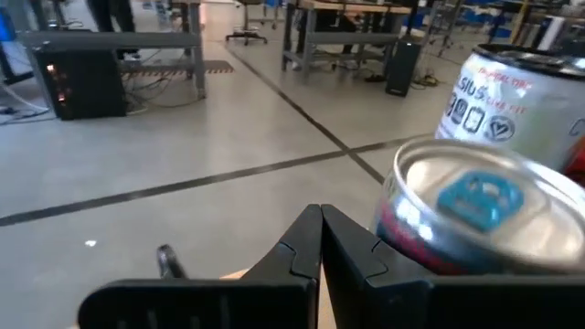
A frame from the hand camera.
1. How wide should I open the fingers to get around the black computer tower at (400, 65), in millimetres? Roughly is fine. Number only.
295
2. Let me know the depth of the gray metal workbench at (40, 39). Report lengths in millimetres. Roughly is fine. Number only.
1982
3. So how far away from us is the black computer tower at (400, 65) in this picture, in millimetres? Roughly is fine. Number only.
3242
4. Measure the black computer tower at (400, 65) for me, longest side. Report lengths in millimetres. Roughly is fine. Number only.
587
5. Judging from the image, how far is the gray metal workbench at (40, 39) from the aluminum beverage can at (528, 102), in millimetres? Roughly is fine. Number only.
2731
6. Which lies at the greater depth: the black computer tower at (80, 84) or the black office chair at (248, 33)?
black office chair
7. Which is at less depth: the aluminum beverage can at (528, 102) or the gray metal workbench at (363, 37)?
aluminum beverage can
